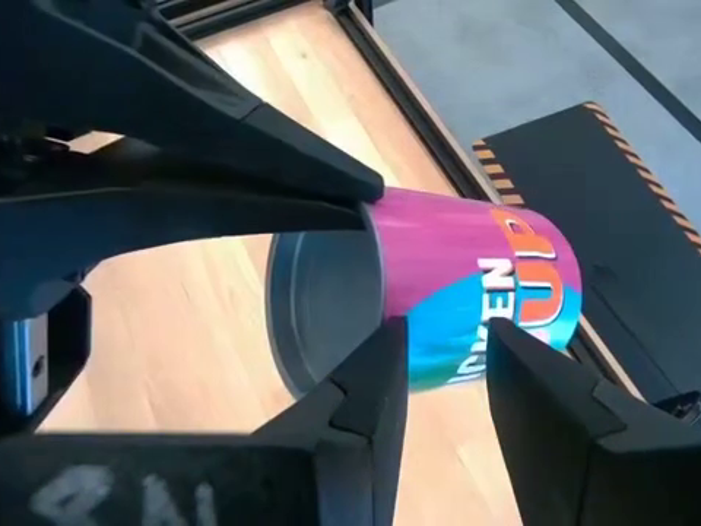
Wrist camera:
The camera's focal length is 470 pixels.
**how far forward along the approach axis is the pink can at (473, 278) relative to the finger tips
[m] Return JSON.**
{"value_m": 0.018}

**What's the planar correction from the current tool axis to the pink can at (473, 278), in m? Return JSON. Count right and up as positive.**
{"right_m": 0.009, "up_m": 0.008}

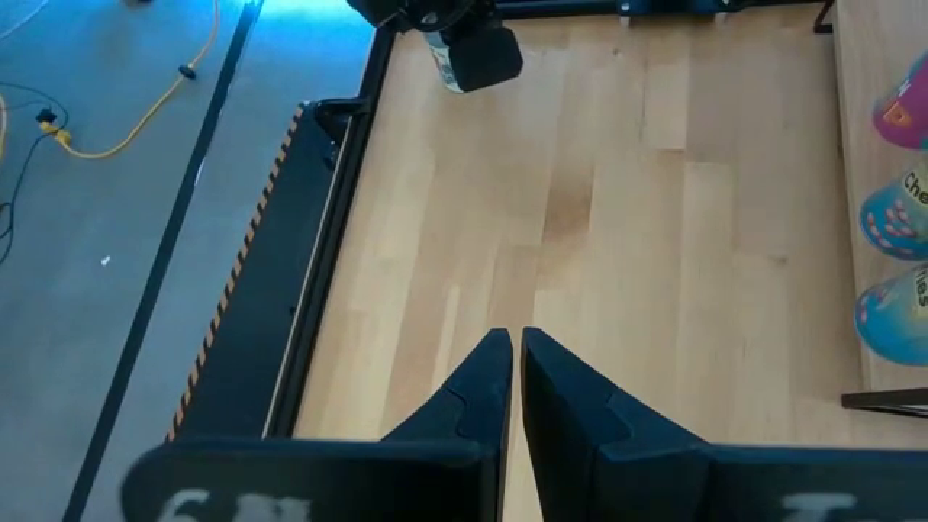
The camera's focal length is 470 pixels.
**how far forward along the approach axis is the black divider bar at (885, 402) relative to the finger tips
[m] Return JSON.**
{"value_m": 0.193}

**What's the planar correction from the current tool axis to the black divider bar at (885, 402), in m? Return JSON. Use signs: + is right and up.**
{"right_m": 0.299, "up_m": -0.158}

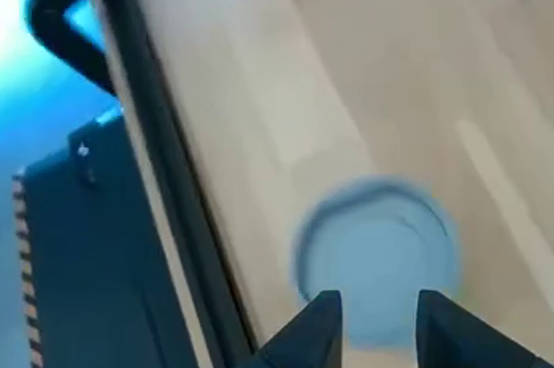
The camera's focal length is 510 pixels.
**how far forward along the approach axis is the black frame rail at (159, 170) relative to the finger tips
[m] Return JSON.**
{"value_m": 0.201}

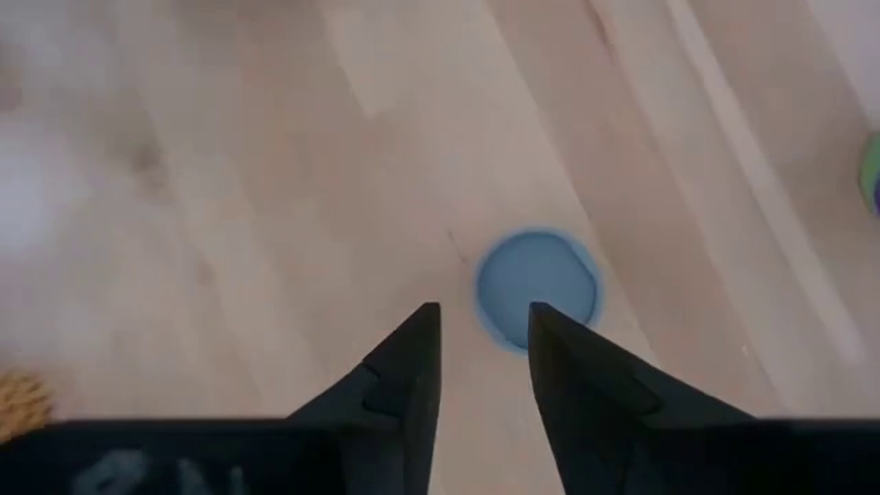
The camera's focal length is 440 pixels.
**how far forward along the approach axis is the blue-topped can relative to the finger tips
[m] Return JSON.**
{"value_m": 0.111}

